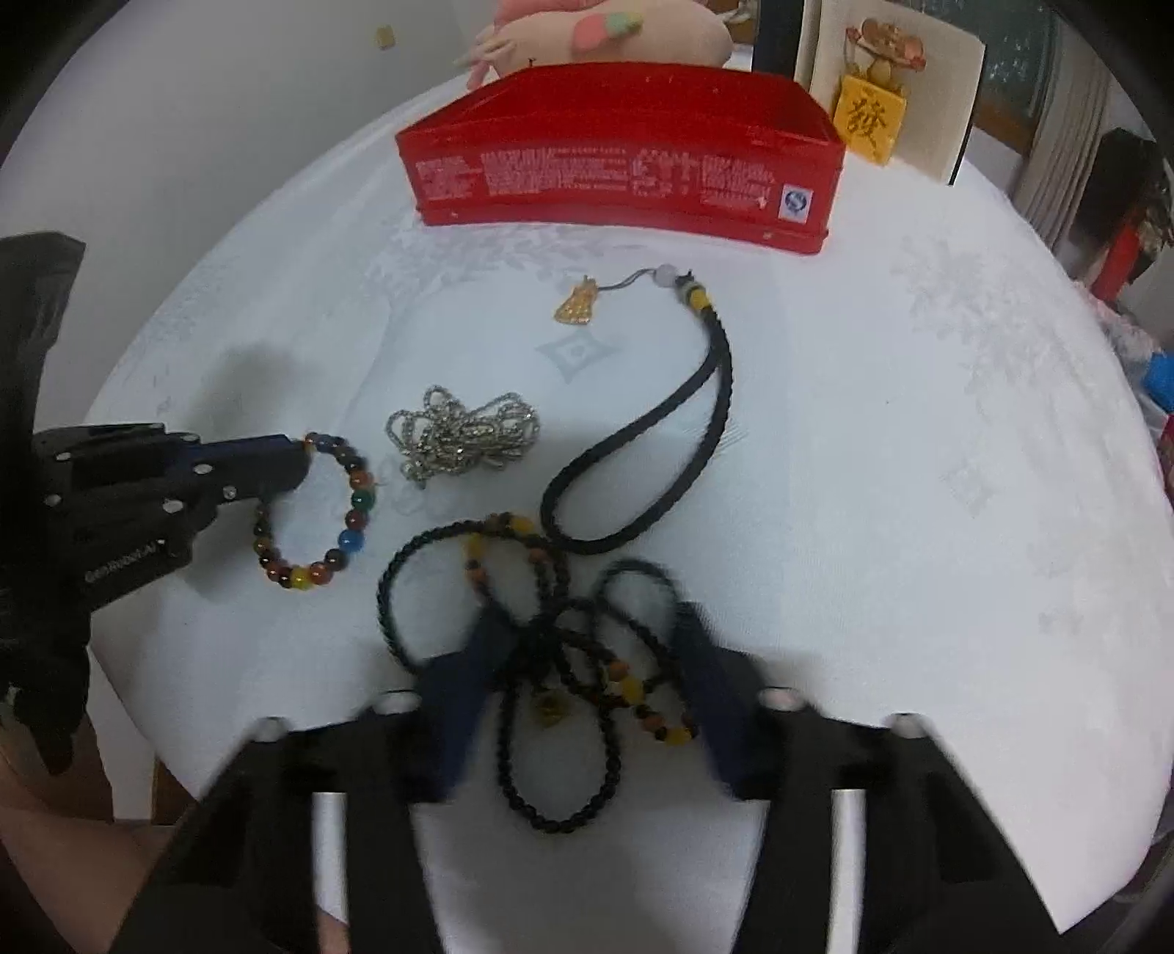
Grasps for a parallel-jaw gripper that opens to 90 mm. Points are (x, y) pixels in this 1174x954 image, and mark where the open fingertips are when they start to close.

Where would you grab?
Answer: [[667, 327], [749, 330]]

